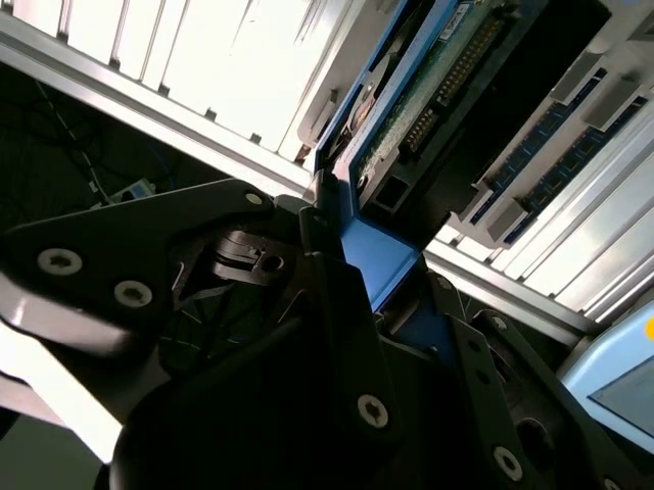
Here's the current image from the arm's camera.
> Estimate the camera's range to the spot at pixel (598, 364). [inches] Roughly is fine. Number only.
15
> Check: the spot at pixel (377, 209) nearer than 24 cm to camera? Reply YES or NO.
YES.
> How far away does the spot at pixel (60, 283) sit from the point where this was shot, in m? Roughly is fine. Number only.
0.06
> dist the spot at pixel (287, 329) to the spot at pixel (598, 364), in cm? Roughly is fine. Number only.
43
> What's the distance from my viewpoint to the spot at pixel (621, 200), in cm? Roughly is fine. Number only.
34
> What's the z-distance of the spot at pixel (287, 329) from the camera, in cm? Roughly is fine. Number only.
8
